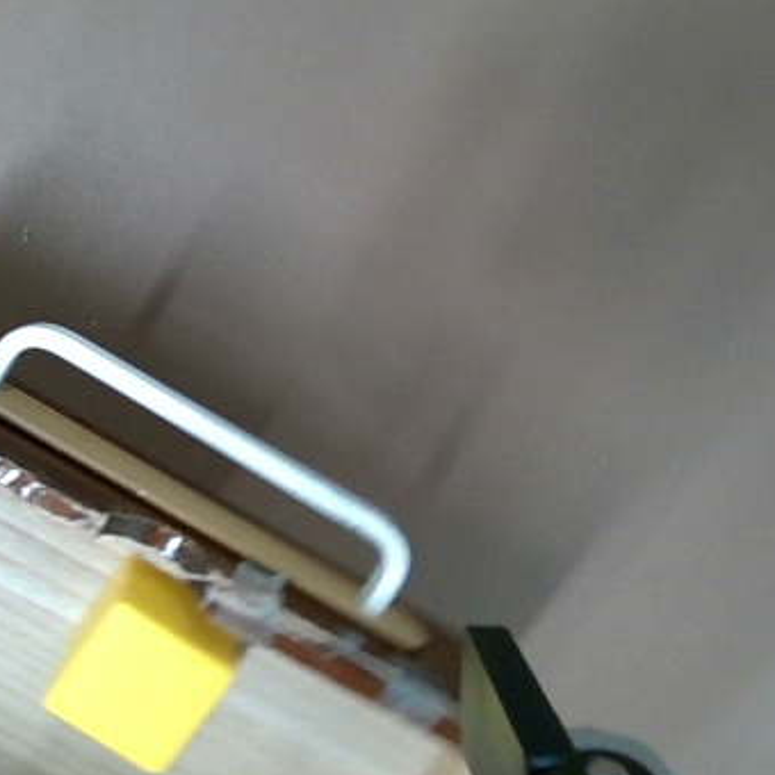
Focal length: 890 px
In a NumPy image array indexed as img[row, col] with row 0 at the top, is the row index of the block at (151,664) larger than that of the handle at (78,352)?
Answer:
yes
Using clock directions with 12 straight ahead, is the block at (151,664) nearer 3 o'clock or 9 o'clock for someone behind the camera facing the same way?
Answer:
9 o'clock
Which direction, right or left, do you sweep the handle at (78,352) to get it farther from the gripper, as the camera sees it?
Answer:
left
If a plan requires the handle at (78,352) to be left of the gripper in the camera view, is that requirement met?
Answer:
yes
